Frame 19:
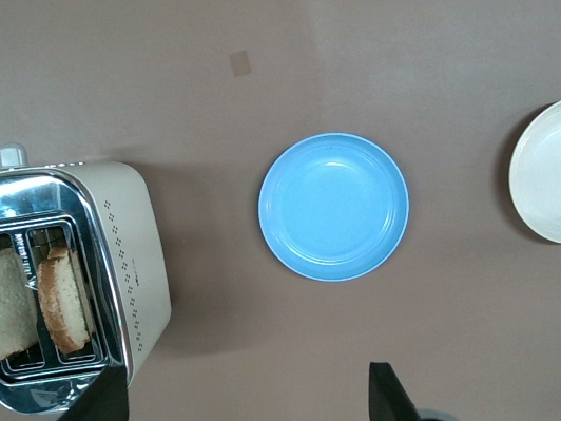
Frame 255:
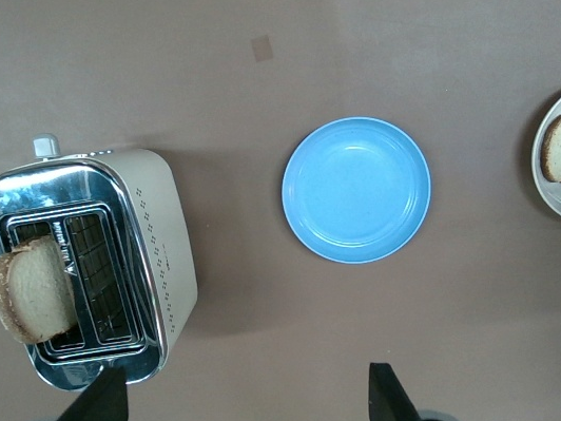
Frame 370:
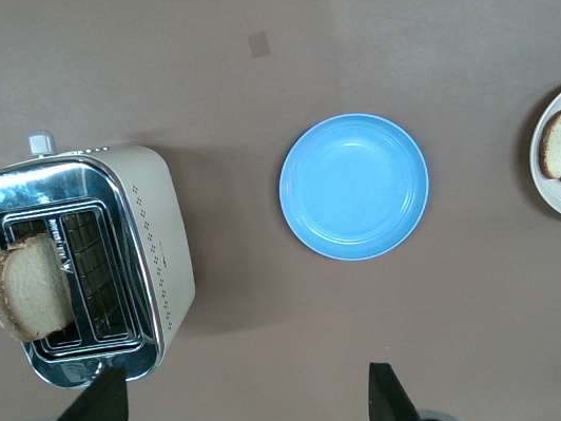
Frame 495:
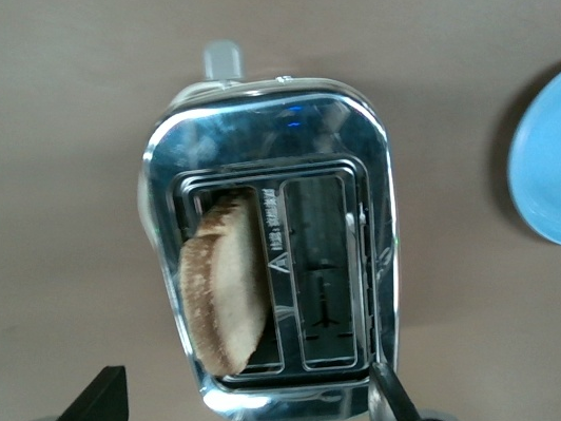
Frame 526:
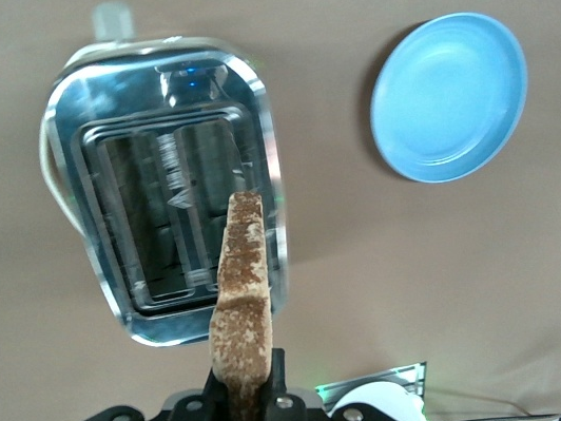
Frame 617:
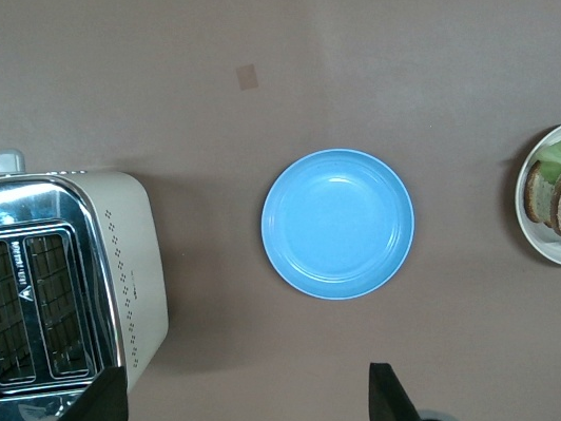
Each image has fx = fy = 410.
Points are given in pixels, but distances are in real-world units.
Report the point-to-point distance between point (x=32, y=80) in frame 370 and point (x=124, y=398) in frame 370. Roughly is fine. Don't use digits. fifty-four centimetres
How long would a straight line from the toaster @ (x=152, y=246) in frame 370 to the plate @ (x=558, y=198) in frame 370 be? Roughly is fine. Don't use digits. fifty-four centimetres
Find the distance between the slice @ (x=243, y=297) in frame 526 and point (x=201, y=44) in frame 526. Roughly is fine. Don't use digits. twenty centimetres
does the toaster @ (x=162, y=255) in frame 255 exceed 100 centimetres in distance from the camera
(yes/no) no
